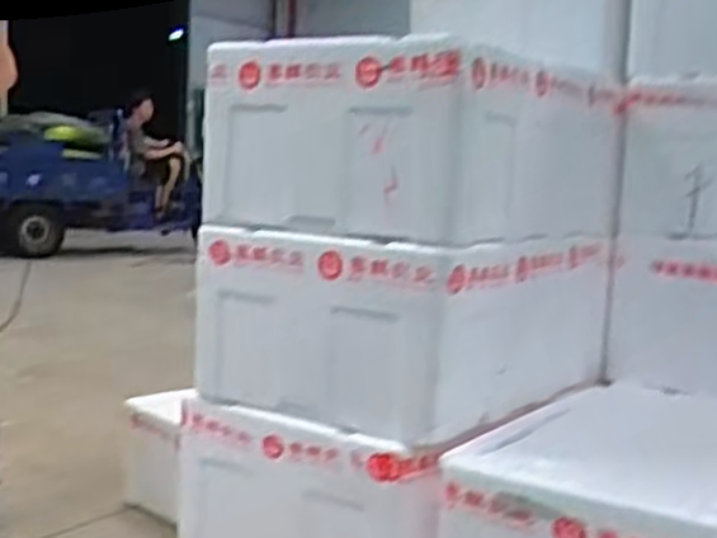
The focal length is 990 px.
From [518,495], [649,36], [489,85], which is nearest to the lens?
[518,495]

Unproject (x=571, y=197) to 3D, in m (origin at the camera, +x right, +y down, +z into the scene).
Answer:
(0.347, -0.117, 1.624)

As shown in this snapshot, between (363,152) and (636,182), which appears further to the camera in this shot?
(636,182)

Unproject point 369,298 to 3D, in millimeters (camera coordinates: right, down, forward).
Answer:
(15, 40, 1321)

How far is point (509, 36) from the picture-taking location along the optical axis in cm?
193.6

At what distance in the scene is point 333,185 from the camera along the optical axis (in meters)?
1.351

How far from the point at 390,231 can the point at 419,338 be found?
146 millimetres

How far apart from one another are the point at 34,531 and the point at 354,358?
4.532ft

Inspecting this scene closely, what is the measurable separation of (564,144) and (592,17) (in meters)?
0.366

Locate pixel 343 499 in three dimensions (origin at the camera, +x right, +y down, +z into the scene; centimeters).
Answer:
(-2.1, 31.6, 135.6)

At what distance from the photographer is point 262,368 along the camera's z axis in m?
1.433

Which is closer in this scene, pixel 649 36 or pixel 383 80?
pixel 383 80

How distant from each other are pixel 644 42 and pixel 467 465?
2.885 feet

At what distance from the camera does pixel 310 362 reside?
1378 mm

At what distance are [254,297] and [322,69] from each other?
0.341 meters

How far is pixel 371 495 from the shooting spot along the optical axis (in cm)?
132.5

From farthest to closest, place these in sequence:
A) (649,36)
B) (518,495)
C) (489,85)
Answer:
(649,36) → (489,85) → (518,495)

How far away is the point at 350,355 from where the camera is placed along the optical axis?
52.73 inches

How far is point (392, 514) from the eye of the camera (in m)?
1.303

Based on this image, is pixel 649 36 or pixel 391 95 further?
pixel 649 36

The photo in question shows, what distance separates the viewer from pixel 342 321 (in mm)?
1345

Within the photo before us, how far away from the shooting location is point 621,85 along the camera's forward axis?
5.861 ft

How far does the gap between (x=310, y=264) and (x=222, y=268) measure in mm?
163
